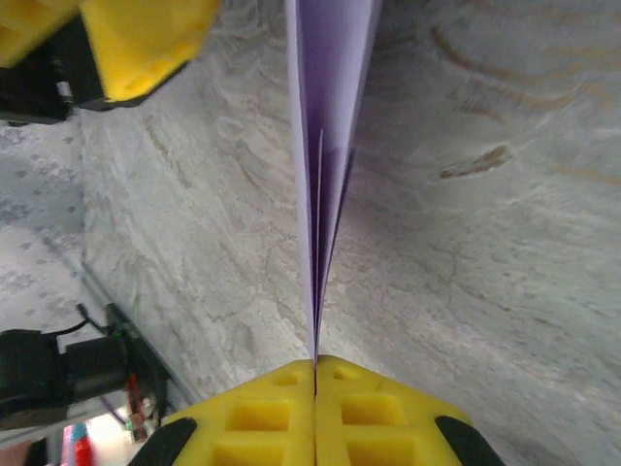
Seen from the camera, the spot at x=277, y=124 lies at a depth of 201mm.
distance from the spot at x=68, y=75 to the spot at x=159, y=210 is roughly 199mm
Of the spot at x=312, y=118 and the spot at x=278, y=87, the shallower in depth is the spot at x=312, y=118.
